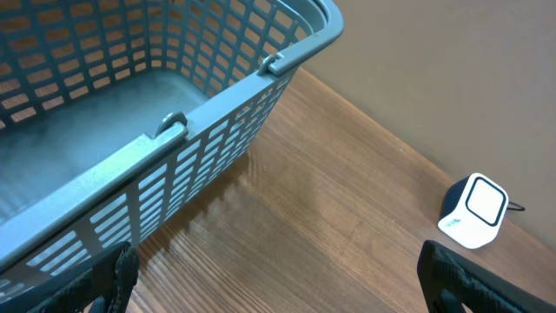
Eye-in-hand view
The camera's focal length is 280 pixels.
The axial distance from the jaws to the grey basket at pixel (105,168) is 4.7 centimetres.
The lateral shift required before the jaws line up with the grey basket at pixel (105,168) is 8.2 centimetres to the left.
